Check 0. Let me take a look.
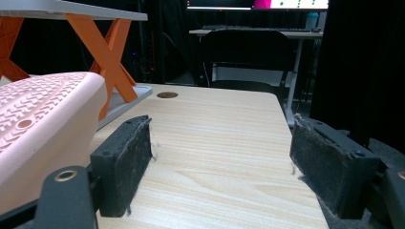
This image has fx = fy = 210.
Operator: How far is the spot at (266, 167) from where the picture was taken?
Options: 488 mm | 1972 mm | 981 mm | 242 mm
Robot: 242 mm
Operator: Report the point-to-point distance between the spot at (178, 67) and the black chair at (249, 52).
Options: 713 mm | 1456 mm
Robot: 1456 mm
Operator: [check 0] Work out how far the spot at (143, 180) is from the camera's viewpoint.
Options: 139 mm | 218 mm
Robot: 218 mm
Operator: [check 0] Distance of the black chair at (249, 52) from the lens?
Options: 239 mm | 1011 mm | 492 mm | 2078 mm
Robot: 1011 mm
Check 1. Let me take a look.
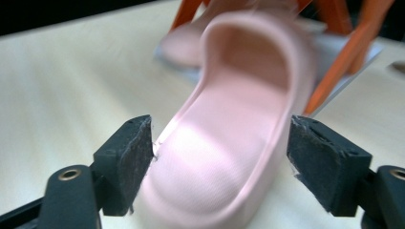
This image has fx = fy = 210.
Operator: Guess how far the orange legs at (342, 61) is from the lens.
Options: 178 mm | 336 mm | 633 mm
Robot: 178 mm
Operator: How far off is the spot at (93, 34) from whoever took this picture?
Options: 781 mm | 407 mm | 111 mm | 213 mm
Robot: 407 mm
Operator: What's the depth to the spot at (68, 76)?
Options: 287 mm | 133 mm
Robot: 287 mm
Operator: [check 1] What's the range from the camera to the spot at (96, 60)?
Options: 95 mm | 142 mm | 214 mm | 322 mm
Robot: 322 mm
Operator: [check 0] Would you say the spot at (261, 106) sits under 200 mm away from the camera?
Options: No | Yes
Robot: No
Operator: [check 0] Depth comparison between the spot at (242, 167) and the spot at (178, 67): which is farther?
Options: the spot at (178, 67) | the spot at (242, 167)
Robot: the spot at (178, 67)
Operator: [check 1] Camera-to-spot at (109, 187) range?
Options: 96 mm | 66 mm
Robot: 66 mm
